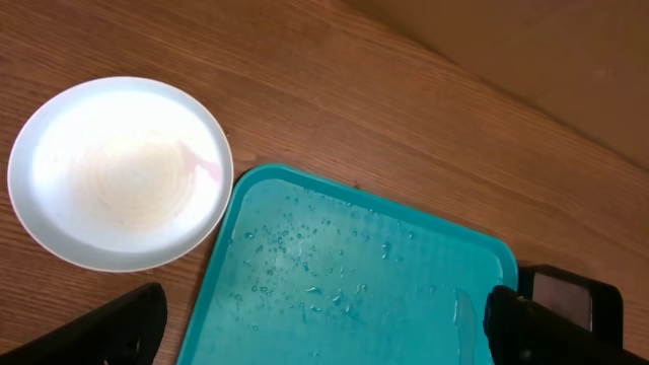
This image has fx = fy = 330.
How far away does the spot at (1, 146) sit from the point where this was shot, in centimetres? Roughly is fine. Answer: approximately 30 cm
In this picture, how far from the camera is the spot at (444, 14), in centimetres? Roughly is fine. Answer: approximately 43 cm
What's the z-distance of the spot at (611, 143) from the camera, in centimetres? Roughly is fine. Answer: approximately 59 cm
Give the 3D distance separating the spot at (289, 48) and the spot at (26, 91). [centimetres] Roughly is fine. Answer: approximately 28 cm
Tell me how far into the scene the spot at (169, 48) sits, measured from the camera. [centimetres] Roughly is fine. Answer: approximately 37 cm
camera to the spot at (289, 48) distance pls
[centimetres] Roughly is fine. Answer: approximately 42 cm
